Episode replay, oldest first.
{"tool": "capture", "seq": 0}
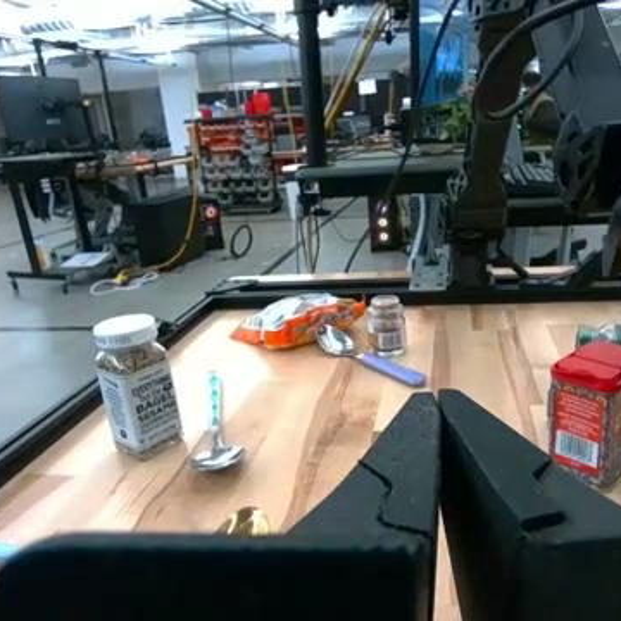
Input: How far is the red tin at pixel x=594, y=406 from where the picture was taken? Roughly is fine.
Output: The camera is 35 cm from the red tin at pixel x=594, y=406.
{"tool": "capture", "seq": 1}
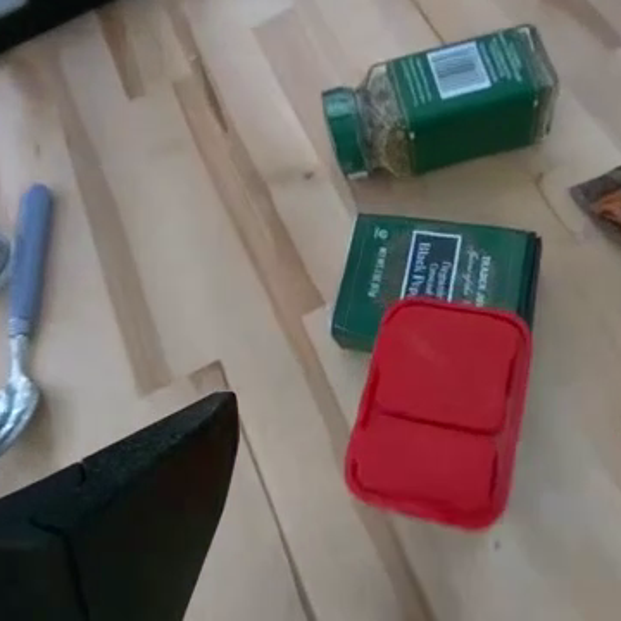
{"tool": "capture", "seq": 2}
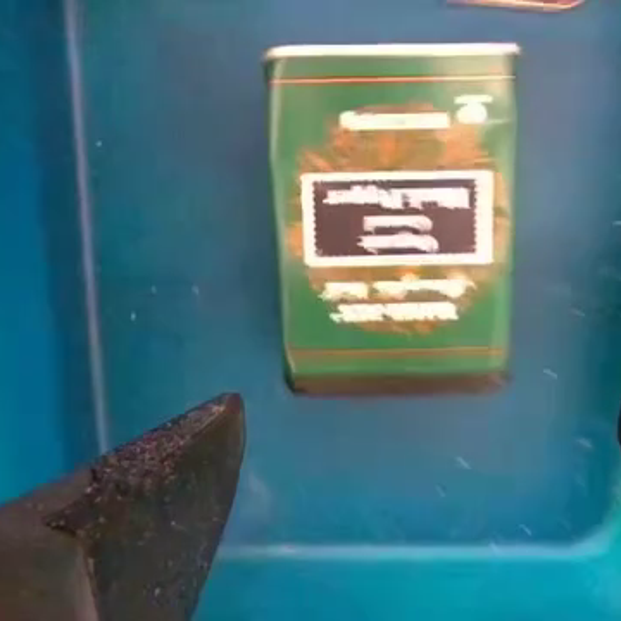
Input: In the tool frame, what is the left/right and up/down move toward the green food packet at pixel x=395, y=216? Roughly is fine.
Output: Move the gripper 1 cm to the left and 3 cm up.
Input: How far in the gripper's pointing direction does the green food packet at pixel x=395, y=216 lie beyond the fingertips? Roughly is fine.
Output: The green food packet at pixel x=395, y=216 is 4 cm ahead.
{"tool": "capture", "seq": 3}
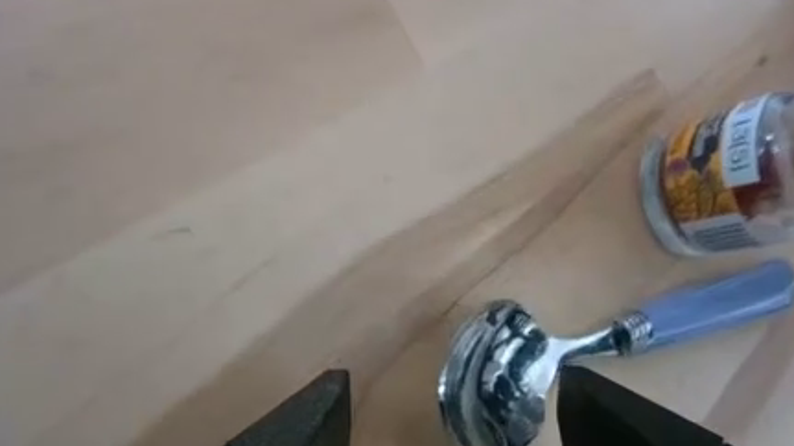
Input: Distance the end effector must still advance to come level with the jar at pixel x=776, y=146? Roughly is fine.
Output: 6 cm more.
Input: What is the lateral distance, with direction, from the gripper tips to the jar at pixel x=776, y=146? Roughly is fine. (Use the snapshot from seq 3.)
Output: Estimate: 9 cm to the right.
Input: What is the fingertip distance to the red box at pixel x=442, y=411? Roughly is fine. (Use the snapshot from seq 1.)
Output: The fingertips are 5 cm from the red box at pixel x=442, y=411.
